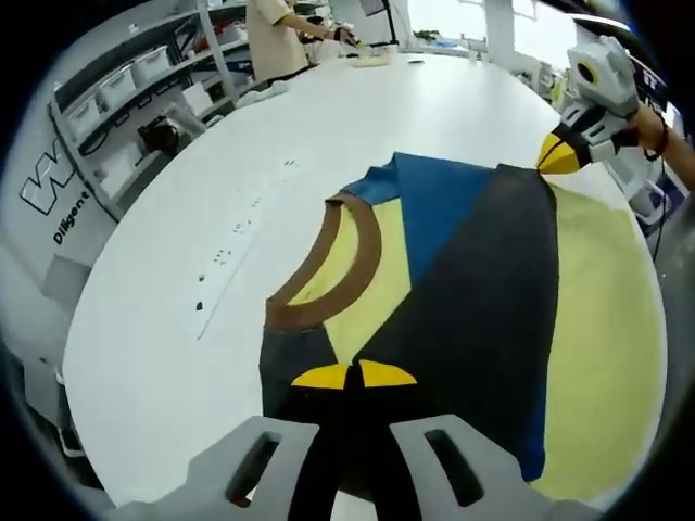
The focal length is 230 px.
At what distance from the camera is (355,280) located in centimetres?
17.7

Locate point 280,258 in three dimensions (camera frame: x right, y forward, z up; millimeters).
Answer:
(-66, 206, 2)

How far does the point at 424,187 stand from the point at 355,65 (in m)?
1.04

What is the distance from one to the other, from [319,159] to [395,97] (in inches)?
12.04

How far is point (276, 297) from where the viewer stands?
181 millimetres

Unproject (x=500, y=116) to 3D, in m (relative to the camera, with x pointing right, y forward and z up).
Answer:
(0.302, 0.329, 0.294)

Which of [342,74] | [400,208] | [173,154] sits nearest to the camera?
[400,208]

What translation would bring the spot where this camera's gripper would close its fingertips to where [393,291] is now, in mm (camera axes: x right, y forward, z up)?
(33, 43, 28)

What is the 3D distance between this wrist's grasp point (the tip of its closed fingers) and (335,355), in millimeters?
28

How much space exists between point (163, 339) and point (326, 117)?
1.507 feet

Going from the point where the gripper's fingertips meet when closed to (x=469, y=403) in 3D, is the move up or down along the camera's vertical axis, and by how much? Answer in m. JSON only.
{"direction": "down", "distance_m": 0.038}

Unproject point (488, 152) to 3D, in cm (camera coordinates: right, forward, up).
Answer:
(19.0, 25.6, 15.2)

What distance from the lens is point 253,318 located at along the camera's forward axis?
0.18m

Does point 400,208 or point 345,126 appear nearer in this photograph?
point 400,208

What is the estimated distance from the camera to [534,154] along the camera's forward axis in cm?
24.5

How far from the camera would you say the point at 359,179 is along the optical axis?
25.3cm

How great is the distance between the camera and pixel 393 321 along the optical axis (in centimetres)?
15.2

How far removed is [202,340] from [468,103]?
0.61 meters

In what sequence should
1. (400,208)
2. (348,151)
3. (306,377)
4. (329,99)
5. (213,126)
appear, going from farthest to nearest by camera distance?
(213,126) > (329,99) > (348,151) > (400,208) > (306,377)

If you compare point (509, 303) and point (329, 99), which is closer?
point (509, 303)

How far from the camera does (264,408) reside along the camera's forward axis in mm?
130

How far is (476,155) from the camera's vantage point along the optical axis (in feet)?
0.83

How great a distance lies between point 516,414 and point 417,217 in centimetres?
18.1

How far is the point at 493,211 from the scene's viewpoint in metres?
0.18

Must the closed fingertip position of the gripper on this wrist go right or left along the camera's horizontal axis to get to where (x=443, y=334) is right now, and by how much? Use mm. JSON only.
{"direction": "right", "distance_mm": 63}

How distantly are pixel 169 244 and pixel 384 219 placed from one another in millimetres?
308

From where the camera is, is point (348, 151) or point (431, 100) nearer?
point (348, 151)
